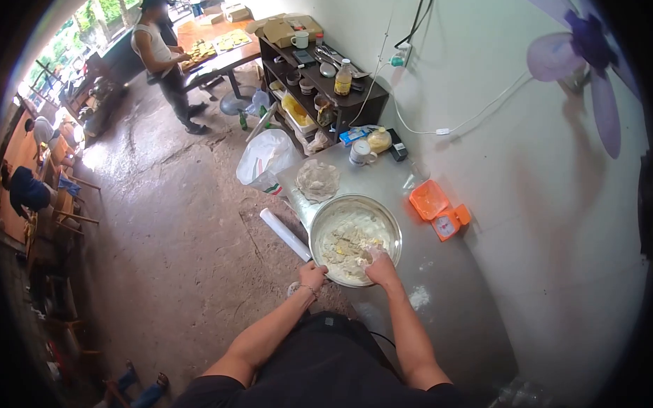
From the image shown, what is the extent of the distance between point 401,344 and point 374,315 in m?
0.356

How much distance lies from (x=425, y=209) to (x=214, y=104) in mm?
2346

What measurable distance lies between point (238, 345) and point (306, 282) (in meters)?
0.253

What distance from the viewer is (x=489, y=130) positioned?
1.714 feet

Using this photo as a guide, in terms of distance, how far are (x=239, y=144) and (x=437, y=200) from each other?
172.2 cm

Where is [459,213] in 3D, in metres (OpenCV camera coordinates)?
(0.546, 0.039, 0.765)

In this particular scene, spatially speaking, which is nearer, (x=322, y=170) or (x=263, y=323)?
(x=263, y=323)

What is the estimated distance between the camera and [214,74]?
148.7 centimetres

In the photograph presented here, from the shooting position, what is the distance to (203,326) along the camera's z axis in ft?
4.164

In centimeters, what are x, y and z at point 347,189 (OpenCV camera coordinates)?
(9.1, -6.1, 91.9)

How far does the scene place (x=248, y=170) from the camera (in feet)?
3.673

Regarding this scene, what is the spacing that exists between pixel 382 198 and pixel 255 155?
2.325 feet

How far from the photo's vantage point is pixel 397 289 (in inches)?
19.99

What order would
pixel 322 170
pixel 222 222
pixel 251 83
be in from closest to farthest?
pixel 322 170 → pixel 222 222 → pixel 251 83

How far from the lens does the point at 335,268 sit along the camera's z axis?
0.756m

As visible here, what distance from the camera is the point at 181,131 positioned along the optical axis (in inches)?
78.39

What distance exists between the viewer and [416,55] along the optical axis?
1.980 ft

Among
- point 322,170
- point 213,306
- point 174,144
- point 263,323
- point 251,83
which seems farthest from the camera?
point 251,83

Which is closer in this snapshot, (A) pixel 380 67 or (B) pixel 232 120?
(A) pixel 380 67

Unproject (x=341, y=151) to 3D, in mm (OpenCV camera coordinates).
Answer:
(74, -268, 1076)

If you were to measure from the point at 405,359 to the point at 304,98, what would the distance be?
1.304 m

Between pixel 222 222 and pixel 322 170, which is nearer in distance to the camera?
pixel 322 170

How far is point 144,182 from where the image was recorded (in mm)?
1656
